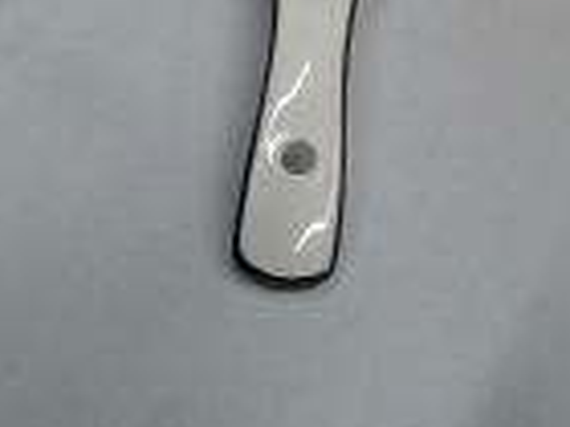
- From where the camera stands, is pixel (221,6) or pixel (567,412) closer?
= pixel (567,412)
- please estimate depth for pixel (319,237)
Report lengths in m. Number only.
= 0.145
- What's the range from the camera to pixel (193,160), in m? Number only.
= 0.159
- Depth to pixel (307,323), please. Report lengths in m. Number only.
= 0.142
